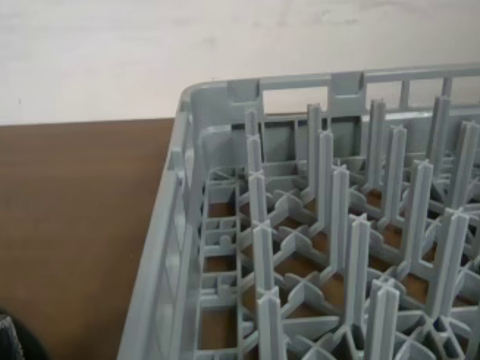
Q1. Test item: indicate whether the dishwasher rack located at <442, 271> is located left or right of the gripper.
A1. right

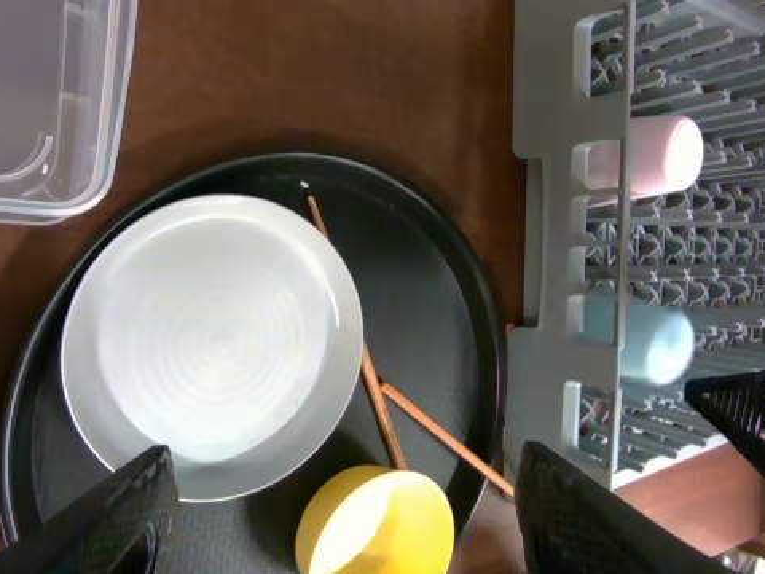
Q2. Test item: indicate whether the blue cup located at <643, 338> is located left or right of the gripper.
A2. right

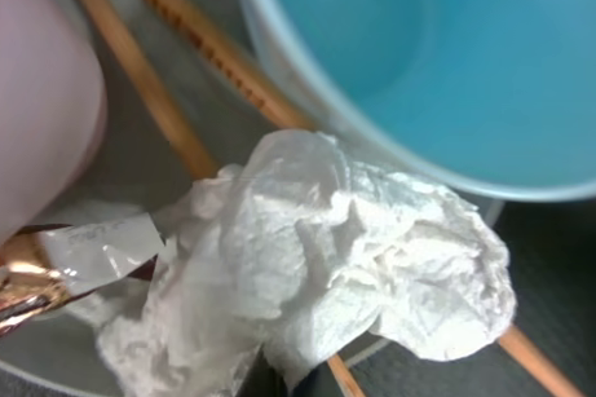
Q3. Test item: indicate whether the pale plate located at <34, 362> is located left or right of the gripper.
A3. left

